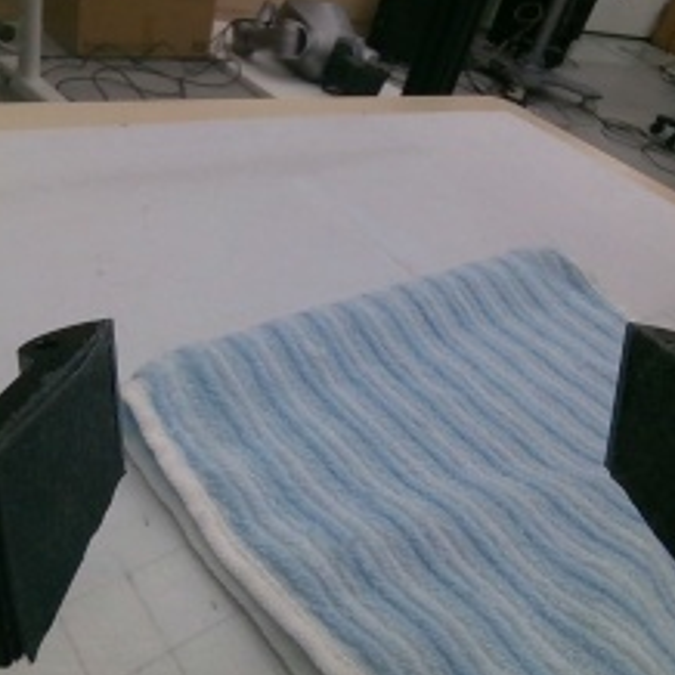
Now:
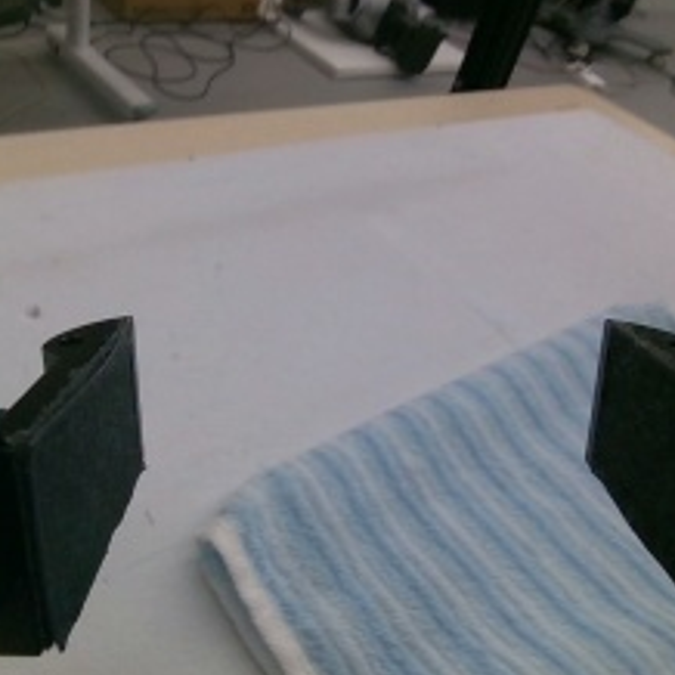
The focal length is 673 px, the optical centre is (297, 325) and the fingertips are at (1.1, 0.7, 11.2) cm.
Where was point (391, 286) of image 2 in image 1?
[307, 227]
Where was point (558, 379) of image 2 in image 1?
[457, 299]
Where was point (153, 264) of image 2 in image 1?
[83, 203]
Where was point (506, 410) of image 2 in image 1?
[406, 318]
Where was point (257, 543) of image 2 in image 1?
[165, 403]
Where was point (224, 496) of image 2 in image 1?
[136, 367]
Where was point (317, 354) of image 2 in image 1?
[233, 270]
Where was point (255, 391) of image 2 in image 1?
[172, 294]
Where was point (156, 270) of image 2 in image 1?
[86, 207]
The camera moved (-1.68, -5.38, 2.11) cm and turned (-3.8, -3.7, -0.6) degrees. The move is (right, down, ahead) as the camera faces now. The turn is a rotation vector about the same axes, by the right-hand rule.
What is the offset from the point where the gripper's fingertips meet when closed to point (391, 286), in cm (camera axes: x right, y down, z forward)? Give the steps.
Match in image 1: (307, 227)
Lens distortion: small
With the camera's turn undone = (307, 227) rotated by (3.8, 3.7, 0.6) degrees = (352, 181)
Shift in y = 181 − 286 = -105 px
Pixels from centre = 181 − 325 = -144 px
Depth = (focal length × move down − pixels from centre × move ahead) / shift = (673 × (-5.38) − (-144) × 2.11) / (-105) = (-3620.74 − (-303.84)) / (-105) = -3316.9 / (-105) = 31.6 cm
Right of the camera = (x − centre x) × depth / focal length = (391 − 297) × 31.6 / 673 = 4.4 cm
Down from the camera = (y − centre y) × depth / focal length = (286 − 325) × 31.6 / 673 = -1.8 cm
From the fingertips = (right, down, depth) − fingertips = (4.4, -1.8, 31.6) − (1.1, 0.7, 11.2) = (3.3, -2.5, 20.4) cm
Between the fingers? no
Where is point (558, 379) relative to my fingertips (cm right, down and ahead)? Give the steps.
Match in image 1: (457, 299)
Lens distortion: small
With the camera's turn undone = (457, 299) rotated by (3.8, 3.7, 0.6) degrees = (505, 255)
Shift in y = 255 − 379 = -124 px
Pixels from centre = 255 − 325 = -70 px
Depth = (focal length × move down − pixels from centre × move ahead) / shift = (673 × (-5.38) − (-70) × 2.11) / (-124) = (-3620.74 − (-147.7)) / (-124) = -3473.04 / (-124) = 28.0 cm
Right of the camera = (x − centre x) × depth / focal length = (558 − 297) × 28.0 / 673 = 10.9 cm
Down from the camera = (y − centre y) × depth / focal length = (379 − 325) × 28.0 / 673 = 2.2 cm
From the fingertips = (right, down, depth) − fingertips = (10.9, 2.2, 28.0) − (1.1, 0.7, 11.2) = (9.8, 1.5, 16.8) cm
Between the fingers? no
